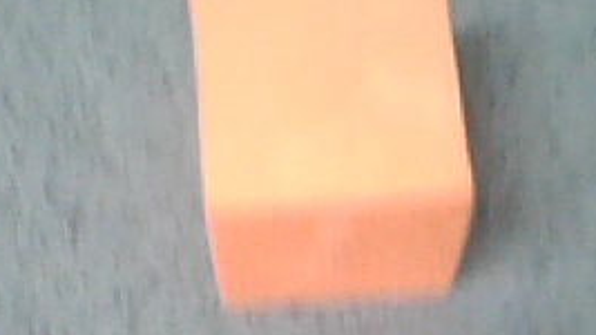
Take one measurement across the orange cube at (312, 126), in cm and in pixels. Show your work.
Physical size: about 5.7 cm
Edges: (201, 135), (460, 115)
Size in pixels = sqrt((460 - 201)^2 + (135 - 115)^2) = 260 px
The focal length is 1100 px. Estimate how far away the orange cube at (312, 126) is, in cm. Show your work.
Distance = focal length * physical size / size in pixels = 1100 * 5.7 / 260 = 24.1 cm
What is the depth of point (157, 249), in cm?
29.5
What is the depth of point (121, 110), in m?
0.32
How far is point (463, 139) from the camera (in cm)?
23.8
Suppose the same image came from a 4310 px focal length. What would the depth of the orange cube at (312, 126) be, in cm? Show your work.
Distance = focal length * physical size / size in pixels = 4310 * 5.7 / 260 = 94.5 cm
